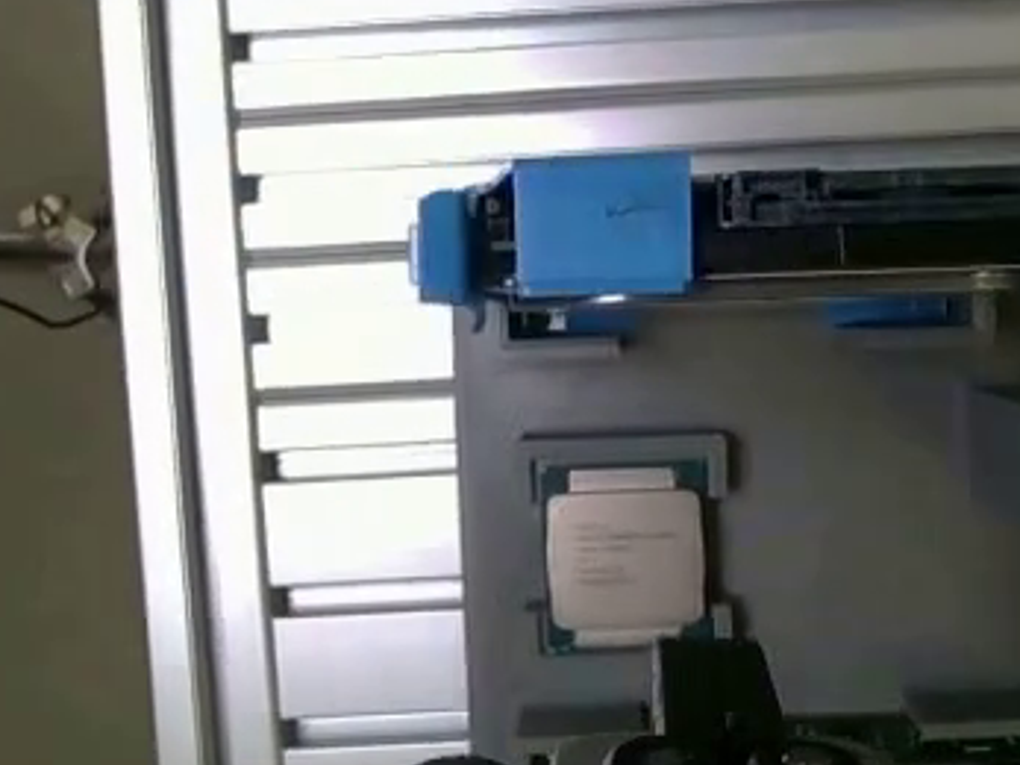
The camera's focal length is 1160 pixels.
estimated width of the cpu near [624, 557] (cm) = 4
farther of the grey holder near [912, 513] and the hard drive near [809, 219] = grey holder
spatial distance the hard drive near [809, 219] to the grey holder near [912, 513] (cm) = 17
